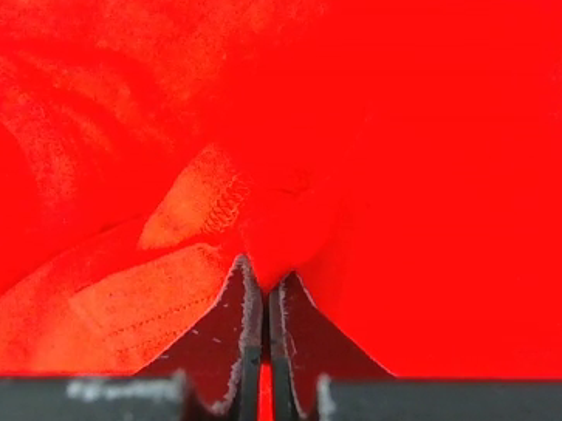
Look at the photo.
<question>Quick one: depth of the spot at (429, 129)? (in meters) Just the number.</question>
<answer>0.210</answer>
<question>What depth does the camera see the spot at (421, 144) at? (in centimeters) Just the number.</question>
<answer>21.1</answer>
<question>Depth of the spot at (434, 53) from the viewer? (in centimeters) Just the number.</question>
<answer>20.7</answer>
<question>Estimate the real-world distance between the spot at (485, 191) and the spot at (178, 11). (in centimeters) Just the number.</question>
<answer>13.0</answer>
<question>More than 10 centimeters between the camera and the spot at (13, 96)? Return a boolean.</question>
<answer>true</answer>
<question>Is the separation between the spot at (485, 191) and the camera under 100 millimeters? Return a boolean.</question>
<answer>false</answer>
